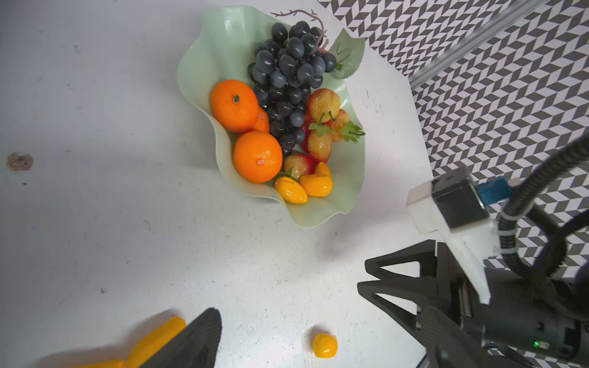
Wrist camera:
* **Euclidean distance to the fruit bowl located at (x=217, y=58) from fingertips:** 21.4cm.
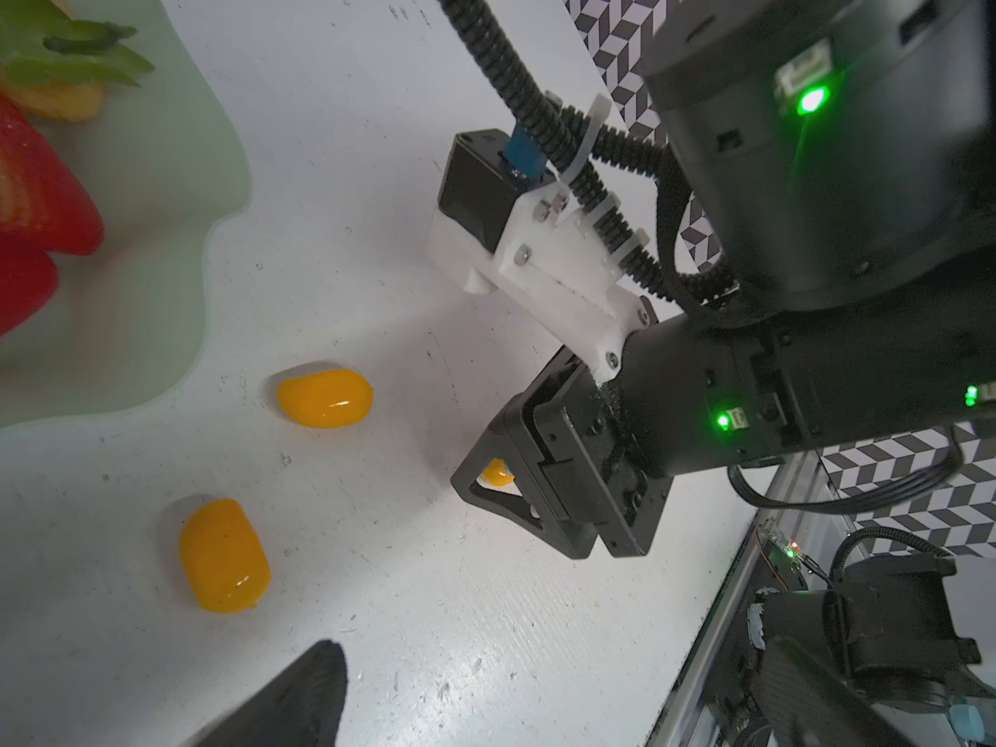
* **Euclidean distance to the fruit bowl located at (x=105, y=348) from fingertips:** 15.0cm.
